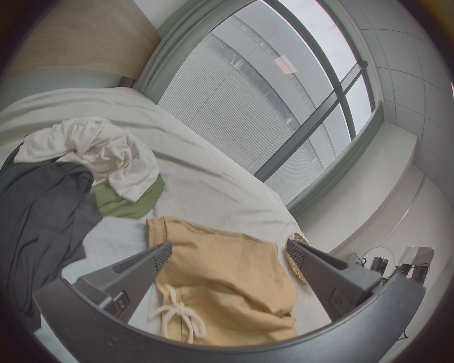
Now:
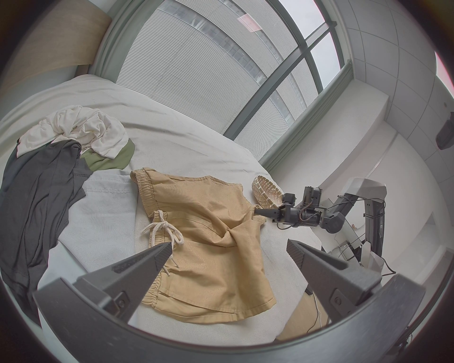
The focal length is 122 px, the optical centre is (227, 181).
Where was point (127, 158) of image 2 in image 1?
[151, 201]
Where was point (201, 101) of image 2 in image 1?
[237, 138]
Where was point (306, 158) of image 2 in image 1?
[336, 207]
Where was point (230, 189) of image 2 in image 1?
[264, 249]
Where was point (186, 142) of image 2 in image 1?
[221, 184]
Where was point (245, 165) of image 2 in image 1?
[276, 213]
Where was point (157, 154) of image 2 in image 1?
[188, 200]
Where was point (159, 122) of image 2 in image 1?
[195, 156]
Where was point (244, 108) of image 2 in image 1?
[278, 150]
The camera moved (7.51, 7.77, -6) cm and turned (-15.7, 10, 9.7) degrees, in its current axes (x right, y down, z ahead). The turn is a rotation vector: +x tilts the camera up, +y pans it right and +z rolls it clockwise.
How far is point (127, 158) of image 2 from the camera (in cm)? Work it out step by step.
In image 1: (151, 201)
Lens distortion: too large to triangulate
Estimated depth ≈ 28.0 cm
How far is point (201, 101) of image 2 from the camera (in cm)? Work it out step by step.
In image 1: (237, 138)
Lens distortion: too large to triangulate
Estimated depth ≈ 113.0 cm
